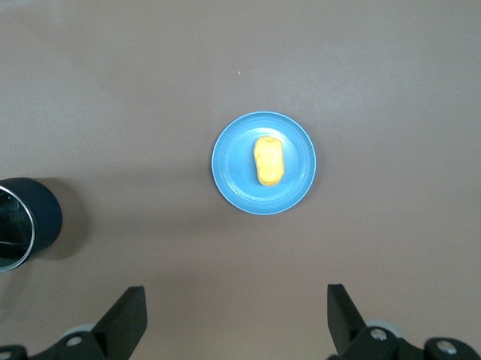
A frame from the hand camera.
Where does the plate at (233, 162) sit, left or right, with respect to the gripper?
left
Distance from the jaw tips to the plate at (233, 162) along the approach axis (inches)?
17.5
